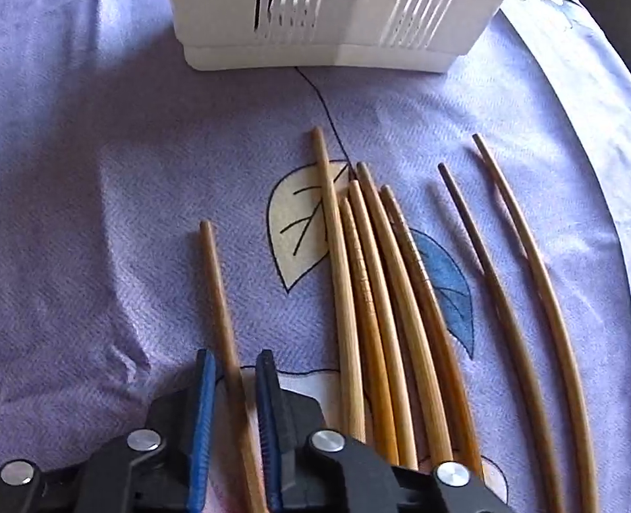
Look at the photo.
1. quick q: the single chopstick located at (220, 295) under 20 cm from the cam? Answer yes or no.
yes
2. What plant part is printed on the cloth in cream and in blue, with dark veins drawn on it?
Leaf
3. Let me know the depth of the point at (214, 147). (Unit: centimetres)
14.7 cm
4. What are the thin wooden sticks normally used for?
They look like chopsticks, which are normally used for picking up and eating food.
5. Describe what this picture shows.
A two-jawed black gripper with blue pads reaches over several thin wooden sticks lying on a purple patterned cloth, with a white vented object behind them.
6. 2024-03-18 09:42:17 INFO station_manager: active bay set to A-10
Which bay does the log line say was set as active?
The active bay was set to A-10.
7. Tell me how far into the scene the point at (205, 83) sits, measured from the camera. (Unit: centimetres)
15.5 cm
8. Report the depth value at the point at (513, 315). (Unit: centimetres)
15.0 cm
